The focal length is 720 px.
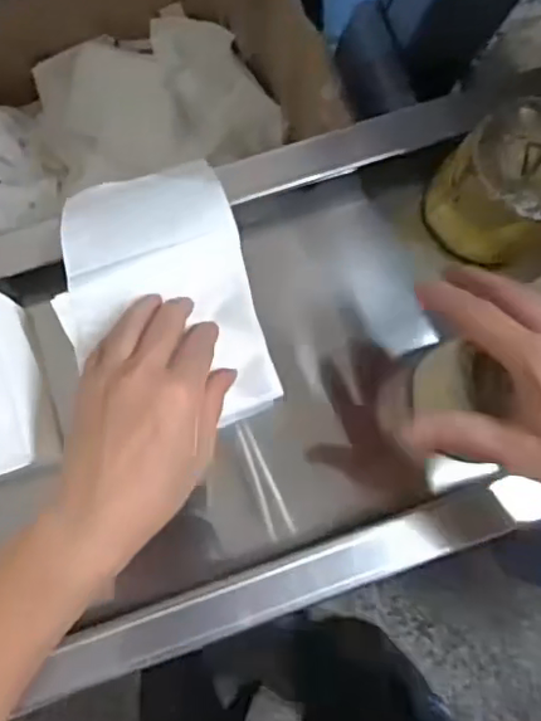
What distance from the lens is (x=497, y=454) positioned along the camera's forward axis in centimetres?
40.2

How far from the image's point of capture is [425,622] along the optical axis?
147.8 centimetres

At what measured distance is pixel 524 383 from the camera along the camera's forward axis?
1.282 ft

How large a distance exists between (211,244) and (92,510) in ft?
0.634

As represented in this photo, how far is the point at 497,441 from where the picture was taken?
40.0 centimetres

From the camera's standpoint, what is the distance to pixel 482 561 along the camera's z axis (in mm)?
1536

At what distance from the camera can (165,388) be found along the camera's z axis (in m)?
0.381

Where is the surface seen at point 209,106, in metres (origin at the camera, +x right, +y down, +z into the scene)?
(-0.087, -0.348, 0.940)

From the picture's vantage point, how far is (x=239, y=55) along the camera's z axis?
37.42 inches

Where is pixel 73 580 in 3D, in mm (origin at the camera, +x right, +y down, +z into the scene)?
(-101, 109, 361)

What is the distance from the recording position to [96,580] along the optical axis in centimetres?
36.6

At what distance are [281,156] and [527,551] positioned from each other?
121.0cm

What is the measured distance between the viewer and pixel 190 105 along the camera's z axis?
0.939 metres

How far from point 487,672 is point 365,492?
926mm

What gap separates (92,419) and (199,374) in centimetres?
6.4

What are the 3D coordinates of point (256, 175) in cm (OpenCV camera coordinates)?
(-1.6, -16.6, 62.5)
